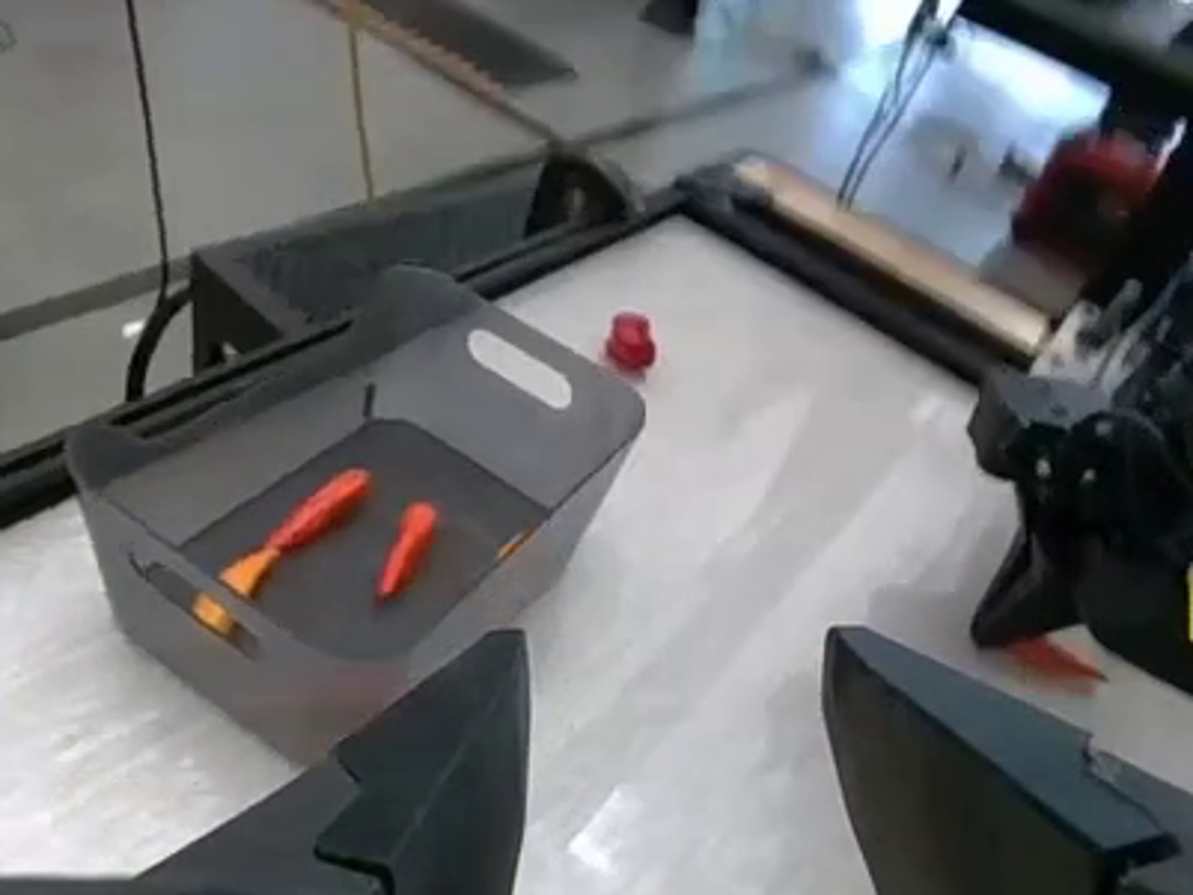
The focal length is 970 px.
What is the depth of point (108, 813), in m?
0.311
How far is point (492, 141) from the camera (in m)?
2.933
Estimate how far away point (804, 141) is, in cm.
361.4
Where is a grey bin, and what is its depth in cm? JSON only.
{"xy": [379, 506], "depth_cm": 43.5}
